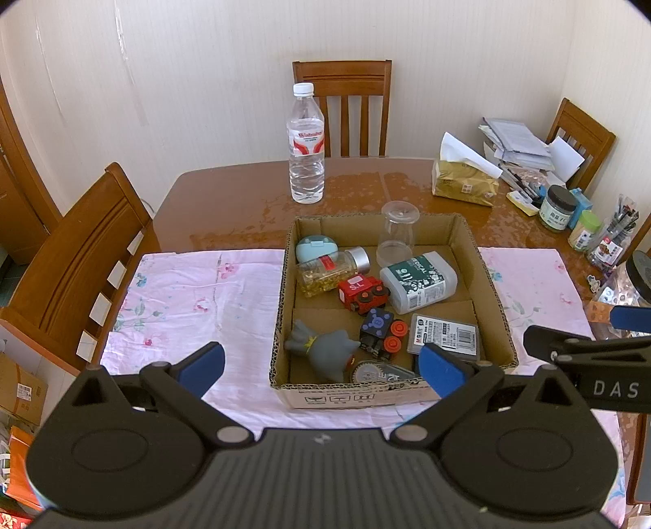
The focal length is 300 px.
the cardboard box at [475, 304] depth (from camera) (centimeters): 36.8
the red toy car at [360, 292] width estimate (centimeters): 5.6
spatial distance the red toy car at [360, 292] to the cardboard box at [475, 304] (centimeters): 16.0
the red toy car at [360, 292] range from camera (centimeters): 36.5
